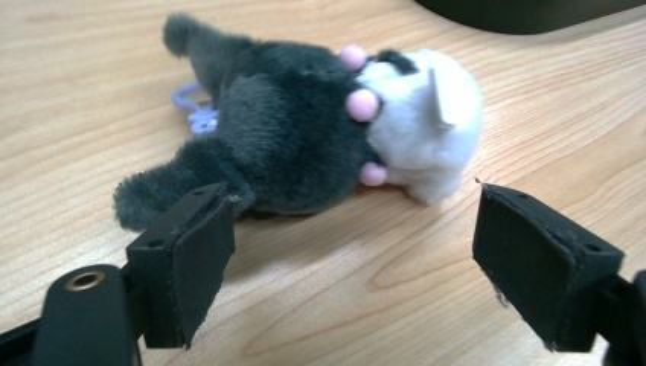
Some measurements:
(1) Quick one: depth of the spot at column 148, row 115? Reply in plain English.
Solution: The depth of the spot at column 148, row 115 is 16.3 cm.
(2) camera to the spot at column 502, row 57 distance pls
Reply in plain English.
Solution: From where the picture was taken, the spot at column 502, row 57 is about 21.4 cm away.
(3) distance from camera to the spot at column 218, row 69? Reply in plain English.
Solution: The distance between the lens and the spot at column 218, row 69 is 12.9 cm.
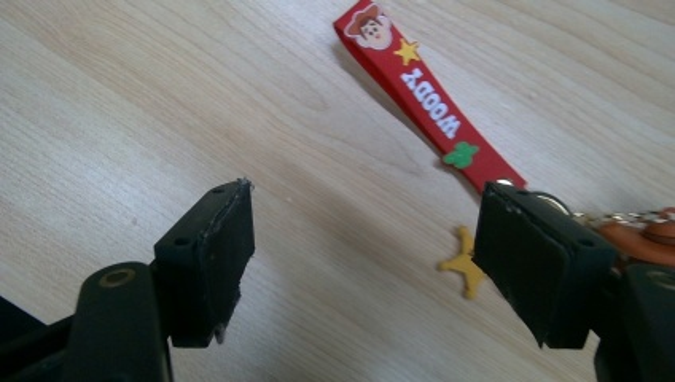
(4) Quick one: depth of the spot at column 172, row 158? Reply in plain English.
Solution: The depth of the spot at column 172, row 158 is 14.3 cm.
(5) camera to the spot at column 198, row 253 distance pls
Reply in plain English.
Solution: From where the picture was taken, the spot at column 198, row 253 is about 6.6 cm away.
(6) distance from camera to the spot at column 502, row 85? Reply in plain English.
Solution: The distance between the lens and the spot at column 502, row 85 is 15.1 cm.
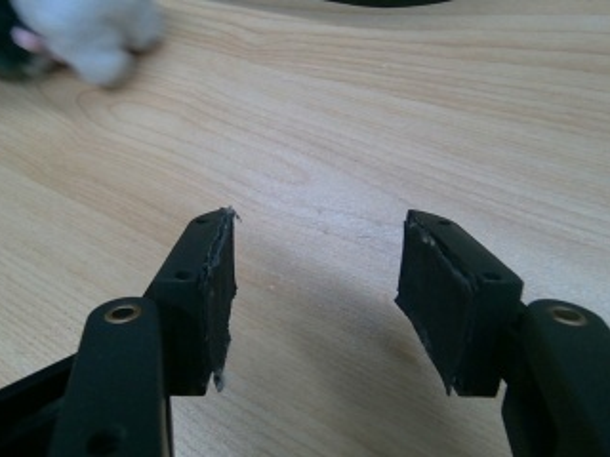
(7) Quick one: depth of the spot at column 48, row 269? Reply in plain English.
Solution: The depth of the spot at column 48, row 269 is 14.7 cm.
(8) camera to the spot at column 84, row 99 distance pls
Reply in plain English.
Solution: From where the picture was taken, the spot at column 84, row 99 is about 18.8 cm away.
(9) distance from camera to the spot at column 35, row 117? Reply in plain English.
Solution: The distance between the lens and the spot at column 35, row 117 is 18.9 cm.
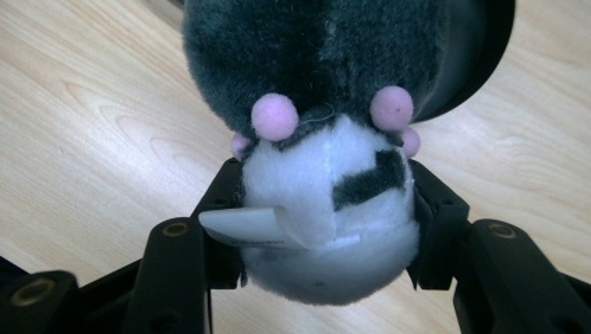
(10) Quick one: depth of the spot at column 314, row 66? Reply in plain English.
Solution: The depth of the spot at column 314, row 66 is 6.6 cm.
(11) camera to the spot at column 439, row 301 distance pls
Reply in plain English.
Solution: From where the picture was taken, the spot at column 439, row 301 is about 23.6 cm away.
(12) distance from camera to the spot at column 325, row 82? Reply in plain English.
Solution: The distance between the lens and the spot at column 325, row 82 is 6.7 cm.
